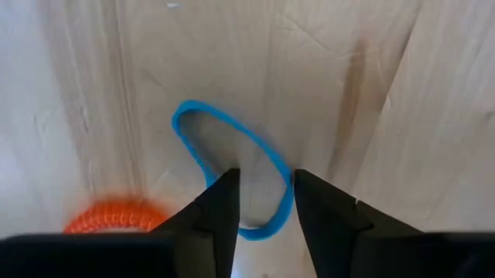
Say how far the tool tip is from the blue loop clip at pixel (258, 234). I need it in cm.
3.3cm
